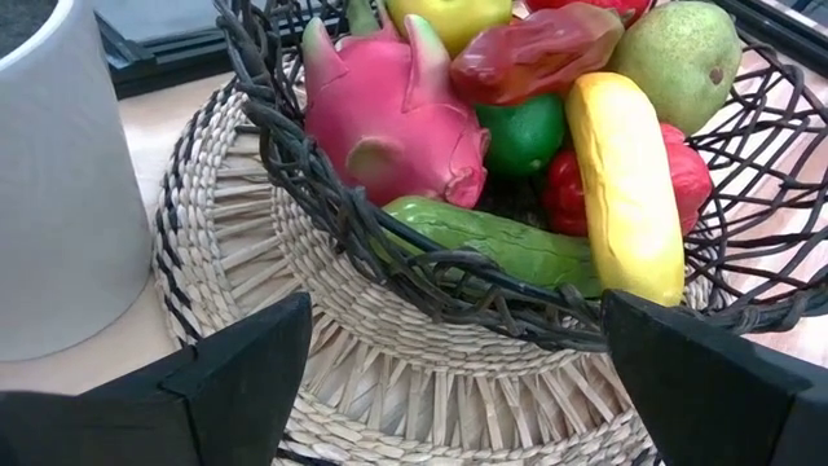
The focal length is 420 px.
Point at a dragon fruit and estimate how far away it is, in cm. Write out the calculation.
Location: (387, 117)
Endpoints: (305, 114), (473, 111)
Apparent size = √((473 - 305)² + (114 - 111)²) = 168 px
True size ≈ 7.7 cm
Depth = focal length · true size / apparent size = 420 · 7.7 / 168 = 19.2 cm
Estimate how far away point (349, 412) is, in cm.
20.0
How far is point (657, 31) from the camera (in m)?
0.243
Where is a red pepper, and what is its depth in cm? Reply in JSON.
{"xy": [537, 52], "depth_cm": 19.4}
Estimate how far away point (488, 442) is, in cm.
20.2
